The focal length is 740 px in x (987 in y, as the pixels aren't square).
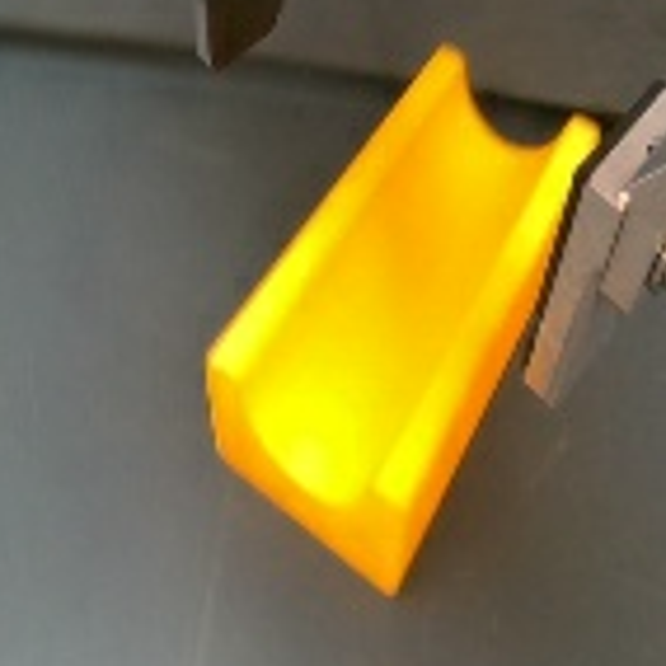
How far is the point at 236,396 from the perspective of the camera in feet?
0.49

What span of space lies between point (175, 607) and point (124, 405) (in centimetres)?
4.2

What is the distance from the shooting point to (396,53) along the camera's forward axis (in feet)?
0.74

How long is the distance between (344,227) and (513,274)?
0.127ft

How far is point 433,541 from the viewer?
0.531 feet

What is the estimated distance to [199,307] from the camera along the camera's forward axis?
0.630ft

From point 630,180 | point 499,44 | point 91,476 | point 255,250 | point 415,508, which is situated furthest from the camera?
point 499,44

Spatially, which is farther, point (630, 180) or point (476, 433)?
point (476, 433)

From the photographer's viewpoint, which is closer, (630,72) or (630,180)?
(630,180)

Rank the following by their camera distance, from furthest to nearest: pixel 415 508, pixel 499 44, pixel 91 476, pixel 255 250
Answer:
pixel 499 44 → pixel 255 250 → pixel 91 476 → pixel 415 508

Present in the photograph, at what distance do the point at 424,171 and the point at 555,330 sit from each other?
0.08 metres

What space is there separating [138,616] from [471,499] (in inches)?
2.94

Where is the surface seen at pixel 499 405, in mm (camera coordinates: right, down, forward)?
(41, 13, 179)

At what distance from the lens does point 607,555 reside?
0.529 feet

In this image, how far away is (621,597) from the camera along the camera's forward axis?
0.514ft

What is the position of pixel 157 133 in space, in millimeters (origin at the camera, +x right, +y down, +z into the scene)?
(-54, -46, 224)

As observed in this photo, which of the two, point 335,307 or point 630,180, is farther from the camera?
point 335,307

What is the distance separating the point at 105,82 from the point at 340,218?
10.7 centimetres

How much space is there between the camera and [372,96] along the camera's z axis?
9.15 inches

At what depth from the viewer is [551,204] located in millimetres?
173

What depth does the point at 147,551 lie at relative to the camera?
15.9 cm

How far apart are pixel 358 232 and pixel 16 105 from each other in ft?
0.41

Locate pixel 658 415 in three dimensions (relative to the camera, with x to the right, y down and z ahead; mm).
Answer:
(80, 15, 180)
